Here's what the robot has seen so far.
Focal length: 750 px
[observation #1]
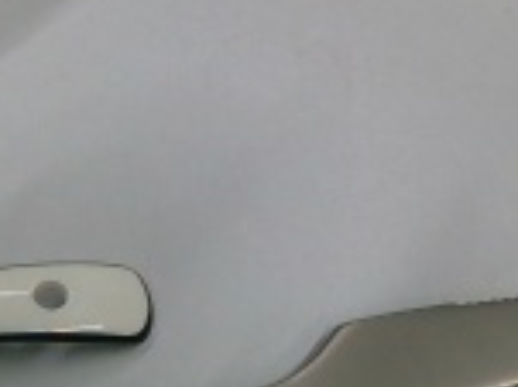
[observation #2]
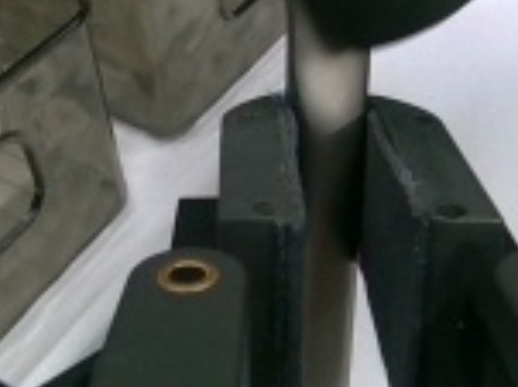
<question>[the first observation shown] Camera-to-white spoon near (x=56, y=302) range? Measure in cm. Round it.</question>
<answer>16</answer>
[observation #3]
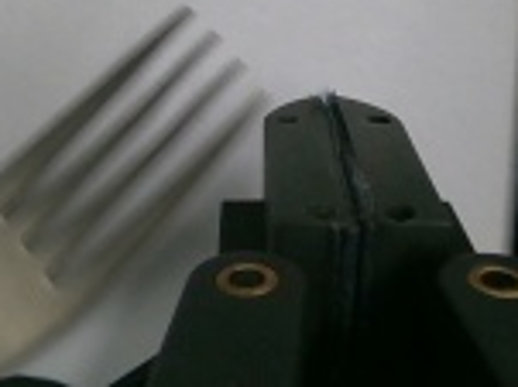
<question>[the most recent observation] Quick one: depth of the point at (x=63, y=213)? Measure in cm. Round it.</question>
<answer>11</answer>
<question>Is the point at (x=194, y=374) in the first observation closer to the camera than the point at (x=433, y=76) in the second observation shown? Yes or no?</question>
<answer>Yes</answer>
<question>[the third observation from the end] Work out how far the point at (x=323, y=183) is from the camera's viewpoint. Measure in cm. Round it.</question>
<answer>18</answer>
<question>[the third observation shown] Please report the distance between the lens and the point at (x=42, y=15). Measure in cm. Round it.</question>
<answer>12</answer>
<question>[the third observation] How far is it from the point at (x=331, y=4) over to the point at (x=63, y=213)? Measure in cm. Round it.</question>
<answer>6</answer>
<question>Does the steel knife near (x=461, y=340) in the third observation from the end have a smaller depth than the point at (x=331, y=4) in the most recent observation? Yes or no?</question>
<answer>No</answer>
